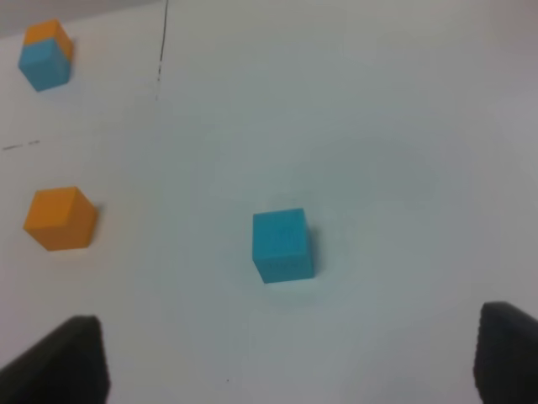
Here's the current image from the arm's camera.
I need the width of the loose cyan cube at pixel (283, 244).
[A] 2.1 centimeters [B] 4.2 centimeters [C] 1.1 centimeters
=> B
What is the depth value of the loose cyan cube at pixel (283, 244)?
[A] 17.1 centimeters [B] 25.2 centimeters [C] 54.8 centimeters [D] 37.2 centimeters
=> D
